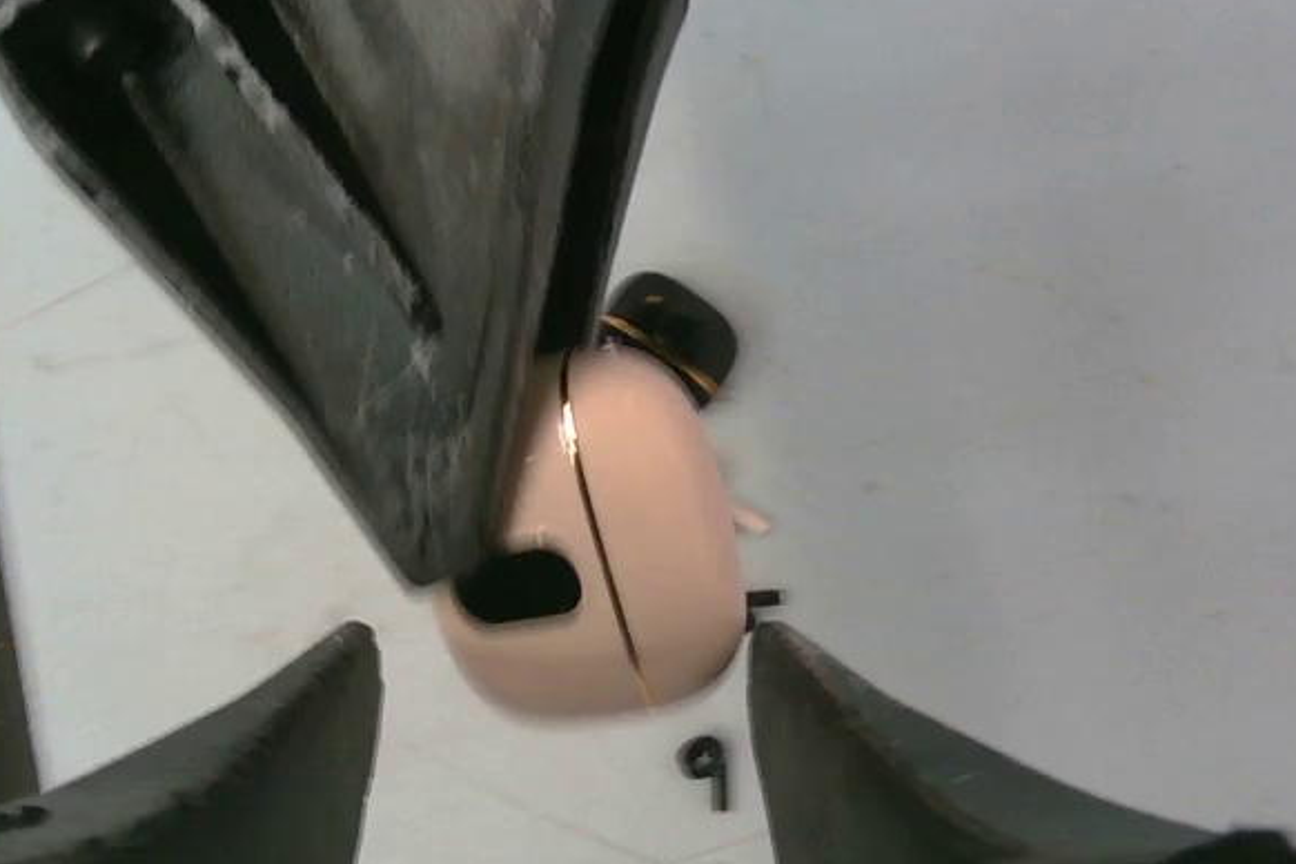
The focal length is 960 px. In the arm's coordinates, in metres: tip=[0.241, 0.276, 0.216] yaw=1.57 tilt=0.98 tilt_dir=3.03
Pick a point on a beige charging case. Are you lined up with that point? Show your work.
Beige charging case: at (593, 624)
Where the gripper would land if lowered vertically: (559, 642)
Gap right in the picture ≈ 0.001 m
Gap up in the picture ≈ 0.003 m
Picture right, in the arm's axes = (cos(yaw), sin(yaw)) = (cos(1.57), sin(1.57)) = (0.001, 1.000)
Picture up, in the arm's axes = (-sin(yaw), cos(yaw)) = (-1.000, 0.001)
Move = gap right * picture right + gap up * picture up = 0.001 * (0.001, 1.000) + 0.003 * (-1.000, 0.001) = (-0.003, 0.001) m
Target = tip + move = (0.241, 0.276) + (-0.003, 0.001) = (0.238, 0.277) m
Length of the move = sqrt((-0.003)^2 + 0.001^2) = 0.003 m
Lined up (within 0.02 m)? 0.003 < 0.02, so yes
